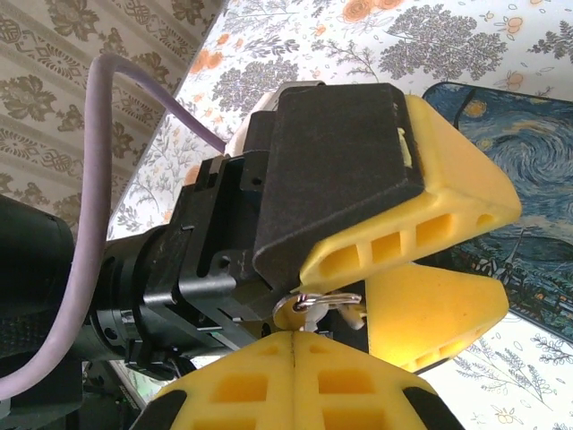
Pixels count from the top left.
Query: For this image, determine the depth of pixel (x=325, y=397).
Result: 6.1 cm.
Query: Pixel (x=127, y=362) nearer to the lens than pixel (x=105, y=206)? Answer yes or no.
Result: No.
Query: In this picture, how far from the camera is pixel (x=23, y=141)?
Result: 52.8 cm.
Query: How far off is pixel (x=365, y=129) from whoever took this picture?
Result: 8.2 cm.
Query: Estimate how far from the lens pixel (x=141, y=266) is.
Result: 13.5 cm.
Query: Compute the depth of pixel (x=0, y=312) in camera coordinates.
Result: 10.9 cm.
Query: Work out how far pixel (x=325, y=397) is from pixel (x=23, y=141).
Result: 63.9 cm.
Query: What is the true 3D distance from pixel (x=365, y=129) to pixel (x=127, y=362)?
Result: 12.0 cm.
